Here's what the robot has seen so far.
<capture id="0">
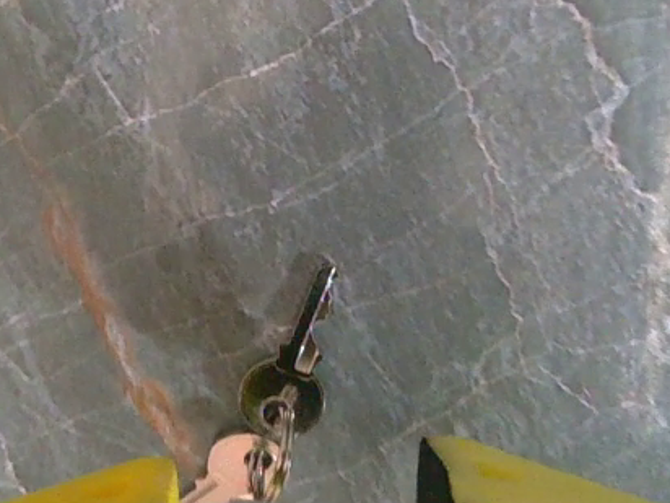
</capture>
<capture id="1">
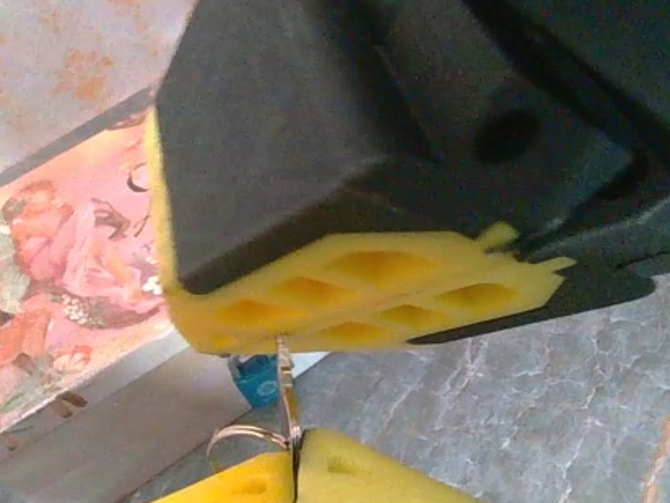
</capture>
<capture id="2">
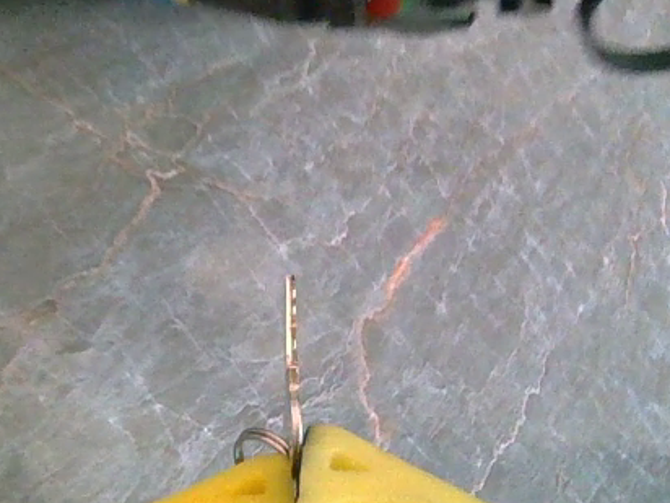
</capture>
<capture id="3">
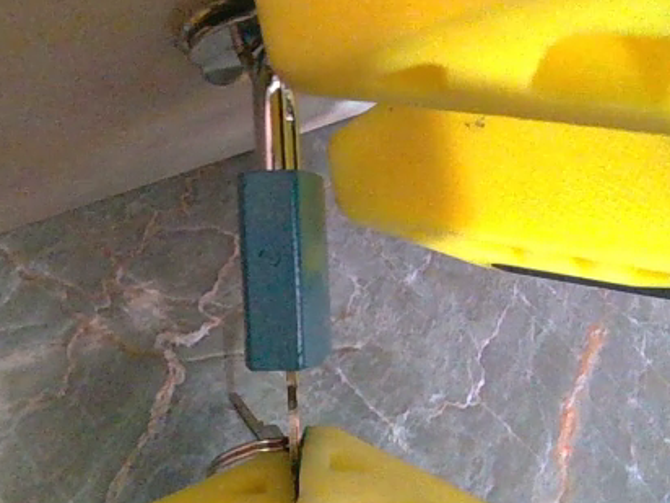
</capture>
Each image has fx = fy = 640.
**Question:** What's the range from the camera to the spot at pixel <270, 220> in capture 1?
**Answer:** 6.3 cm

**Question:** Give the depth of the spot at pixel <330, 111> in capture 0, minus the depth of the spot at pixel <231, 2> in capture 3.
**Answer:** 2.5 cm

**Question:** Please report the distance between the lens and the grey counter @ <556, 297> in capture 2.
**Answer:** 32.5 cm

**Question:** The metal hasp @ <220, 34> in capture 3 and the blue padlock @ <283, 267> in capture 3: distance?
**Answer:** 2.9 cm

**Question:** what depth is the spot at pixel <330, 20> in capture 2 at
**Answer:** 12.7 cm

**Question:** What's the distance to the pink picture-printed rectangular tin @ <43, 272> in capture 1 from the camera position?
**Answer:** 30.6 cm

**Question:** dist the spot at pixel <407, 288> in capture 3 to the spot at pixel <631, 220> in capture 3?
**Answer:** 6.7 cm

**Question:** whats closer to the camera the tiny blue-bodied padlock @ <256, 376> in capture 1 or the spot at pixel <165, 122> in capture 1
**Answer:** the spot at pixel <165, 122> in capture 1

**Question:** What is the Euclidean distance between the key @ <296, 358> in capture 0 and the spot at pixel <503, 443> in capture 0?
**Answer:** 3.7 cm

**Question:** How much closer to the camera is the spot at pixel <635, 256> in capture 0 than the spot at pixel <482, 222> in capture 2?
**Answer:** 21.0 cm

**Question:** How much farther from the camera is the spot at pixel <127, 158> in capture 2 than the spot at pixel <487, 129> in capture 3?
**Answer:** 10.8 cm

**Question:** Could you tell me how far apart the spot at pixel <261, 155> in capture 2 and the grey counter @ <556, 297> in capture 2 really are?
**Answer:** 17.1 cm

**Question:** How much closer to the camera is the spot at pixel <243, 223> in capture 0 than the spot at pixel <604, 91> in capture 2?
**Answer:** 32.7 cm

